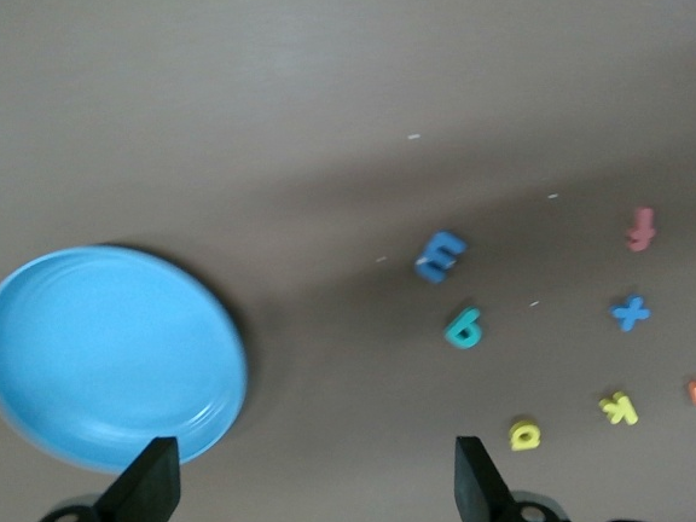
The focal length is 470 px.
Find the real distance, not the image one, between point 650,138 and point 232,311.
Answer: It's about 33.7 centimetres.
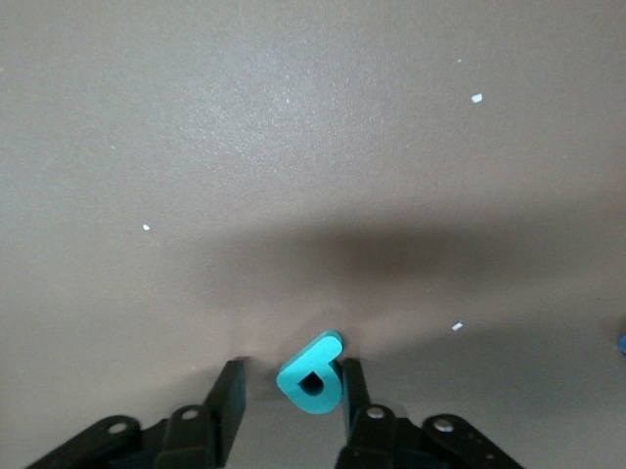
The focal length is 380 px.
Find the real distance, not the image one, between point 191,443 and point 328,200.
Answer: It's about 9.1 centimetres.
